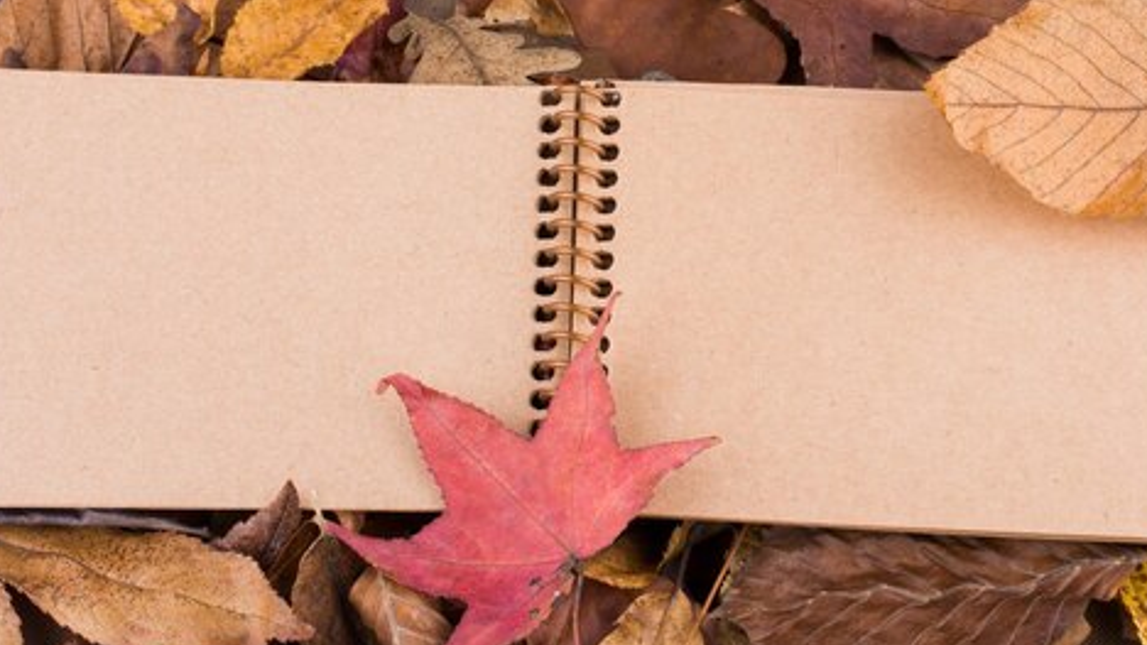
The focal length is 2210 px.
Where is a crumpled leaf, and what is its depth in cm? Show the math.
Pixel: (915, 602)
Opposite edges: (719, 611), (1116, 587)
Apparent span = sqrt((1116 - 719)**2 + (611 - 587)**2) = 398 px
Physical span ~ 12.7 cm
Depth = focal length * physical span / apparent span = 2210 * 12.7 / 398 = 70.5 cm
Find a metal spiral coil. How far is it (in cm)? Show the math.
Pixel: (572, 224)
Opposite edges: (545, 408), (586, 84)
Apparent span = sqrt((586 - 545)**2 + (408 - 84)**2) = 327 px
Physical span ~ 10.6 cm
Depth = focal length * physical span / apparent span = 2210 * 10.6 / 327 = 71.6 cm
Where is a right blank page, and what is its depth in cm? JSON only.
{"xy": [908, 329], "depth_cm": 71.2}
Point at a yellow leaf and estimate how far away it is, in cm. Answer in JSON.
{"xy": [138, 589], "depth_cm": 70.3}
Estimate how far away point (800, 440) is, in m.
0.707
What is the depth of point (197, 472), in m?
0.705
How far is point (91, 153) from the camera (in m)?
0.721
